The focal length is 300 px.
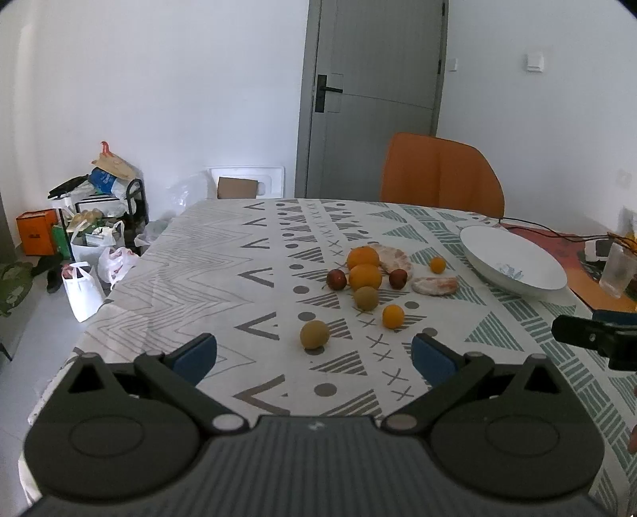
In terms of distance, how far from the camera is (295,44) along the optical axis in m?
1.370

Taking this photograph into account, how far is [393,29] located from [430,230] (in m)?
1.634

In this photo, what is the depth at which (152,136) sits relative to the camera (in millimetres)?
1529

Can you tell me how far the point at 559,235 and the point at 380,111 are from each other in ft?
4.387

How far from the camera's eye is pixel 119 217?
5.036 feet

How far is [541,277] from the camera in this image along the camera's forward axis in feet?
1.306

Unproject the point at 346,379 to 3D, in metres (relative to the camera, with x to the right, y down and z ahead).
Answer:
(0.026, 0.098, 0.241)

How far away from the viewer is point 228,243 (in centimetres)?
43.6

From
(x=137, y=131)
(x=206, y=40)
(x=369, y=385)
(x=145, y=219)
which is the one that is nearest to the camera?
(x=369, y=385)

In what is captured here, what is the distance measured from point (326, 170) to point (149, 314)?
1.661m

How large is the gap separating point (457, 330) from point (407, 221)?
0.304 m

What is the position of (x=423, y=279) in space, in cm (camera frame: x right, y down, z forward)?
(13.9, 1.8, 36.3)

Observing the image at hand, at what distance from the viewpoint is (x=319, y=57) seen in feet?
4.660

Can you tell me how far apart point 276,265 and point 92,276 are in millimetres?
1270

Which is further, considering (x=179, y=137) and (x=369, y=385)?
(x=179, y=137)

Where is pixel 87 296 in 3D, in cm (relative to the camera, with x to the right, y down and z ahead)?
(-112.9, 15.5, 113.7)

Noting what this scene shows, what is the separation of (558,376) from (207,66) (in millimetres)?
1921

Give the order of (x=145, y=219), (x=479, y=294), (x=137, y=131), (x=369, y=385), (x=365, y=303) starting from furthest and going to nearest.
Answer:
(x=145, y=219), (x=137, y=131), (x=479, y=294), (x=365, y=303), (x=369, y=385)

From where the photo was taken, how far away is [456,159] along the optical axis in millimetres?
900

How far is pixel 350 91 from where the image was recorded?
1550 millimetres

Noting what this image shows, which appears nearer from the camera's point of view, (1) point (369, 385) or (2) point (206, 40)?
(1) point (369, 385)

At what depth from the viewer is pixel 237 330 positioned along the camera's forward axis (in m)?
0.281

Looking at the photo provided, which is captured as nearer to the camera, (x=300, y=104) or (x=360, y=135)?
(x=300, y=104)
